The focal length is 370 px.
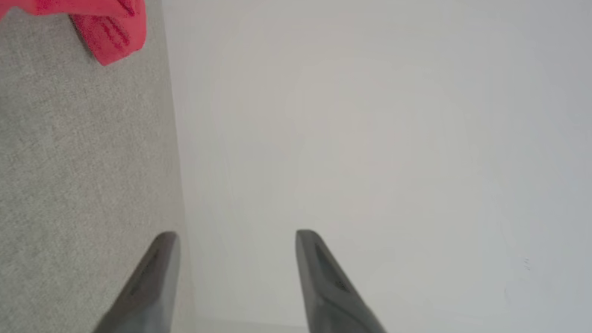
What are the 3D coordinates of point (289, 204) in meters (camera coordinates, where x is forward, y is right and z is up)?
(0.678, -0.014, -0.071)

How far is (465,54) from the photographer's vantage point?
1.792ft

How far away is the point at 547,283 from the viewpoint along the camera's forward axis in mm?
694

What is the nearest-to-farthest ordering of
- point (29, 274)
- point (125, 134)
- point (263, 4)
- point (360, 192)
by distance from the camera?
point (29, 274)
point (125, 134)
point (263, 4)
point (360, 192)

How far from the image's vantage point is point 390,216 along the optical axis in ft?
2.207

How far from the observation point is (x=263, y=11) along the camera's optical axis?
1.718 feet

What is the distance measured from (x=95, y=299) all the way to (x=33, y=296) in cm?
5.9

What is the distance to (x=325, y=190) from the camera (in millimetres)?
659

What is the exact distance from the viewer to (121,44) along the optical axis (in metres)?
0.189

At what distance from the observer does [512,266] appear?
2.256 feet

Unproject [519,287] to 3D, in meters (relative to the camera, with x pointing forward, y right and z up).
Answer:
(0.706, 0.397, -0.217)

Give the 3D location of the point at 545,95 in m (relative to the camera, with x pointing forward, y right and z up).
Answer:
(0.562, 0.344, 0.098)

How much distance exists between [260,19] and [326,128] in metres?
0.193

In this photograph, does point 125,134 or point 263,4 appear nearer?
point 125,134

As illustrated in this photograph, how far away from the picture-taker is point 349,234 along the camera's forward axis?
69.7 cm

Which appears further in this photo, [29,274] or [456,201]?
[456,201]

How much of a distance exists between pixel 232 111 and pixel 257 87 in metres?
0.059

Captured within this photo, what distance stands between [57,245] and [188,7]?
0.442m

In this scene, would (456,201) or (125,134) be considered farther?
(456,201)

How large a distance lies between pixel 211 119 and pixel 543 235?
579mm

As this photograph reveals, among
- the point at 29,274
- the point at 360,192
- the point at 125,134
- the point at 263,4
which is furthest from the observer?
the point at 360,192

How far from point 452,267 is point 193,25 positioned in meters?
0.605

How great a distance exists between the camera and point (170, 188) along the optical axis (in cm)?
36.3
